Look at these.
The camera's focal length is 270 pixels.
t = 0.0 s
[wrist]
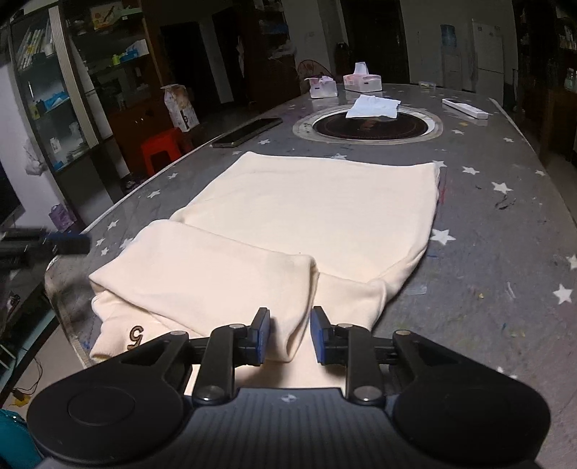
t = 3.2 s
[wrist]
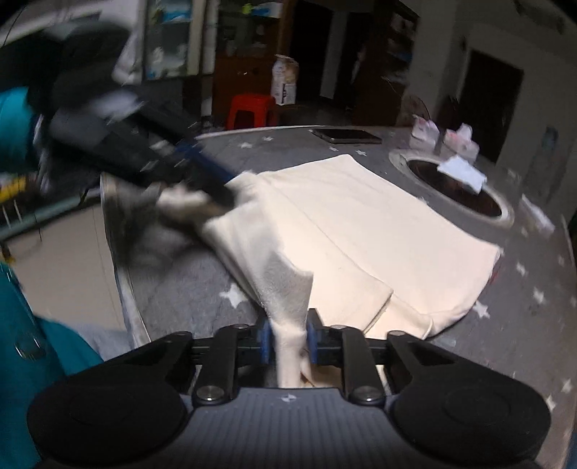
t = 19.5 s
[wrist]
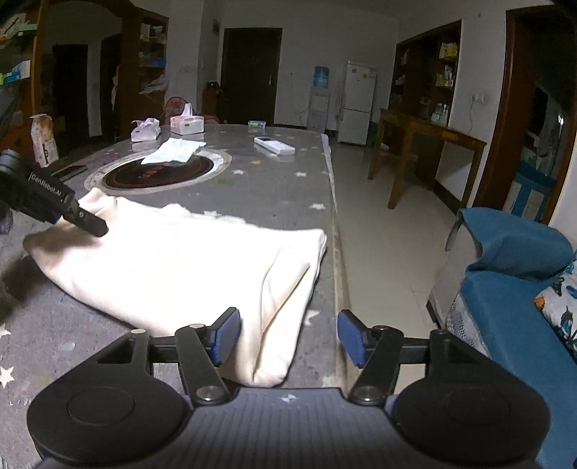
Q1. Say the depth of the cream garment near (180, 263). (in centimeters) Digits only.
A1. 20.6

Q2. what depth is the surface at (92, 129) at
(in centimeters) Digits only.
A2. 356.3

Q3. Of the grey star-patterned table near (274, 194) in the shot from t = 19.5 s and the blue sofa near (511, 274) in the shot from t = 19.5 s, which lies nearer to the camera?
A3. grey star-patterned table

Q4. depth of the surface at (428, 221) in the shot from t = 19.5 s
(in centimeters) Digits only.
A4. 204.1

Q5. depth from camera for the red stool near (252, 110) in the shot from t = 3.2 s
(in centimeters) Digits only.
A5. 186.6

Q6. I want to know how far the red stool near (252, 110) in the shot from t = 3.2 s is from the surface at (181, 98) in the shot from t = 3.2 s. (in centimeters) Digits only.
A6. 56.8

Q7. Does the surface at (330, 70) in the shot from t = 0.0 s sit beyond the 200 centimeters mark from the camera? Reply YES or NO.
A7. YES

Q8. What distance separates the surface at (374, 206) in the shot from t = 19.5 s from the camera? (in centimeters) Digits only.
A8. 214.6

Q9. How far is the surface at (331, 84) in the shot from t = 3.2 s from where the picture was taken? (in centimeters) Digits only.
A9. 432.9

